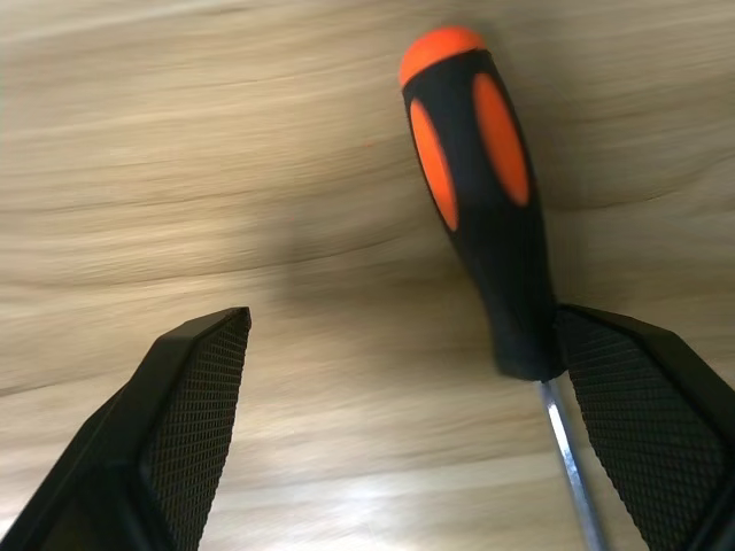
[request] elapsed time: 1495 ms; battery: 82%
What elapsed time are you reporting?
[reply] The elapsed time is 1495 ms.
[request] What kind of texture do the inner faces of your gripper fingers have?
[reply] A fine grid-like texture
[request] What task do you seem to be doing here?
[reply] Reaching to grasp a tool
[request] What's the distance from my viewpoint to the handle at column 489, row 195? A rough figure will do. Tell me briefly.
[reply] Approximately 10 centimeters.
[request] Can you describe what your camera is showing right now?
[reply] A screwdriver-like tool with a two-coloured handle and a metal shaft lies on a wood-grain surface, with two dark gripper fingers at the lower edges of the view.
